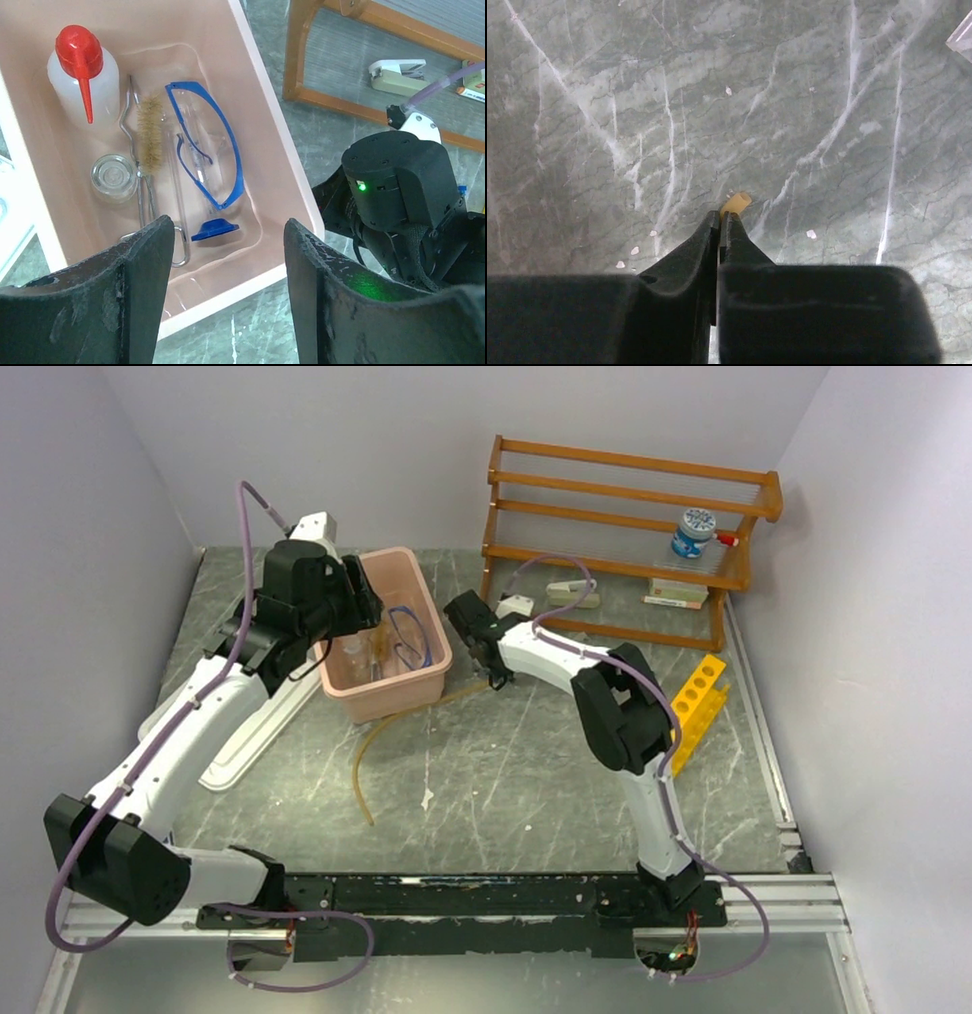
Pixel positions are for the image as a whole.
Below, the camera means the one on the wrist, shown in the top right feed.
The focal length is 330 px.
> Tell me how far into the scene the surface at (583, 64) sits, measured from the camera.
5.4 inches.
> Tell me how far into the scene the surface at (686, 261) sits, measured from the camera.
3.5 inches.
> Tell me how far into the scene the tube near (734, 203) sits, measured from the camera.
5.9 inches.
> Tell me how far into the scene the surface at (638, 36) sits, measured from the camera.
5.3 inches.
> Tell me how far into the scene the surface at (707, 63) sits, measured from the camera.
5.3 inches.
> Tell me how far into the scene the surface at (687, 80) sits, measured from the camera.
5.4 inches.
